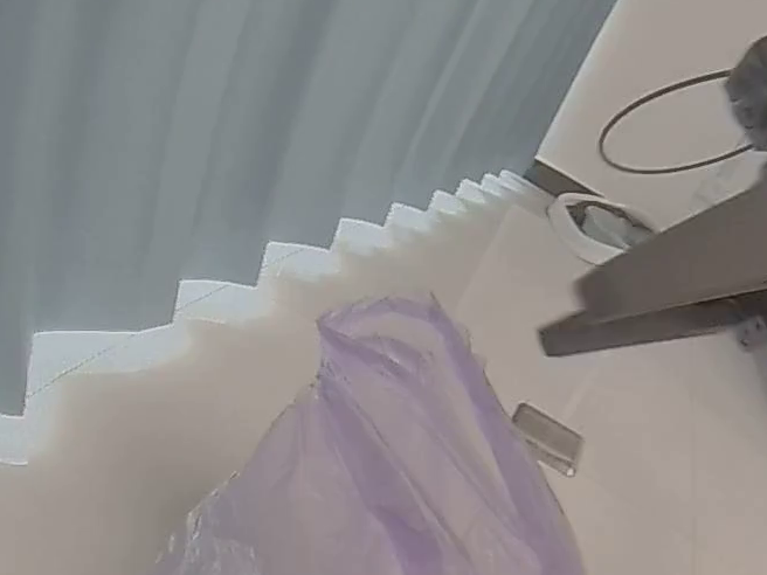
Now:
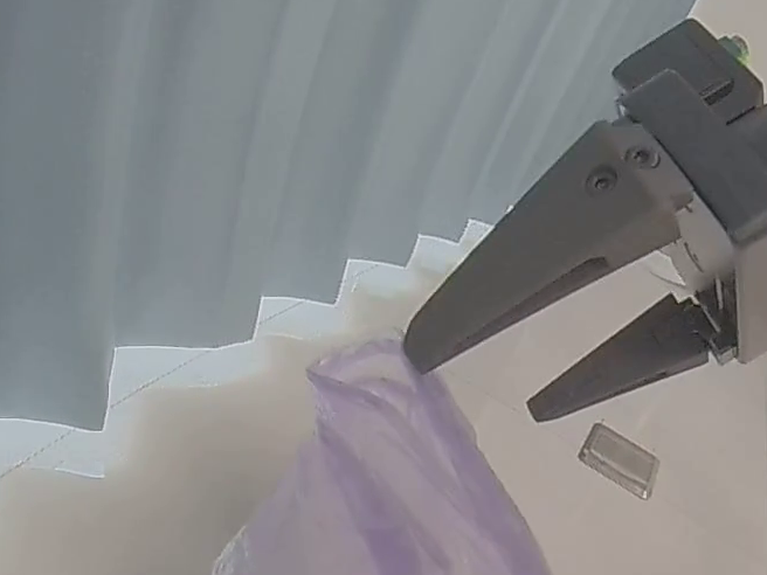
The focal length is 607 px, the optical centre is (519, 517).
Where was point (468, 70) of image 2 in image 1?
[393, 53]
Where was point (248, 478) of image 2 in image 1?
[172, 463]
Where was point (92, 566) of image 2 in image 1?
[18, 555]
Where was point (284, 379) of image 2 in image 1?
[210, 360]
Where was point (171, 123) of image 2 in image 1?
[92, 105]
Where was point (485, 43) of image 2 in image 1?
[411, 27]
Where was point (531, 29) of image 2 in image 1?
[457, 13]
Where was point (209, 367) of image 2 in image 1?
[132, 353]
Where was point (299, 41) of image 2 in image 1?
[222, 23]
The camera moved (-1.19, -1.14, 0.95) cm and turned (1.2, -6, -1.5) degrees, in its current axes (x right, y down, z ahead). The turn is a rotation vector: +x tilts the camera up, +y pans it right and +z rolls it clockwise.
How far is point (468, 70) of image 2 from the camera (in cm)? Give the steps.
Match in image 1: (393, 53)
Lens distortion: too large to triangulate
Depth by eye ≈ 72.8 cm
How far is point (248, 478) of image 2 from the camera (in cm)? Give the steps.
Match in image 1: (172, 463)
Lens distortion: too large to triangulate
Depth by eye ≈ 61.6 cm
